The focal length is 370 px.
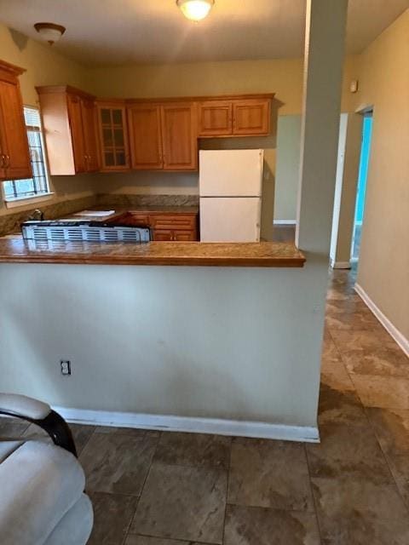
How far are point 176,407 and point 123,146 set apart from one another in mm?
3559

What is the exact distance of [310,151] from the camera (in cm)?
163

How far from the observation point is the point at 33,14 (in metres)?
2.95

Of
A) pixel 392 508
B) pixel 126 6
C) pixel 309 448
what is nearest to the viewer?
pixel 392 508

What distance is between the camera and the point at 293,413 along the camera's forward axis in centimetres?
195

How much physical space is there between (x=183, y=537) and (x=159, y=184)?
4208mm

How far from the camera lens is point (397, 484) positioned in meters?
1.67

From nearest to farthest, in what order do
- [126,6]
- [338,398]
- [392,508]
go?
[392,508] < [338,398] < [126,6]

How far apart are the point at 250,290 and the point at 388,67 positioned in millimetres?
2867

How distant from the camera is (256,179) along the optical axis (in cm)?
405

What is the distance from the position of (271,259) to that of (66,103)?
310 cm

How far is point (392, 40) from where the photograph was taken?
3.23 m

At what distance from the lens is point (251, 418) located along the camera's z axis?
6.49 ft

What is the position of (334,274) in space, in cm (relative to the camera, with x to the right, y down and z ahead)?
(168, 3, 474)

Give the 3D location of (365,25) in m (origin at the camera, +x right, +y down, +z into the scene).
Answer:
(1.46, -2.23, 3.31)

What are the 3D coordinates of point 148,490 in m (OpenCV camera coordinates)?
(-0.25, 0.99, 1.66)

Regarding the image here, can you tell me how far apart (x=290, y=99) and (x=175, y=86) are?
1.44 m

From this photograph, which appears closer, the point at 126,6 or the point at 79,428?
the point at 79,428

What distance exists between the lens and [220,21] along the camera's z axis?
3.16 metres

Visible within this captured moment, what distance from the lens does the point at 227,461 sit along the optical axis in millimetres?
1809

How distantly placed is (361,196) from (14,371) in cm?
729

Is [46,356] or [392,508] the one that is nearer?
[392,508]
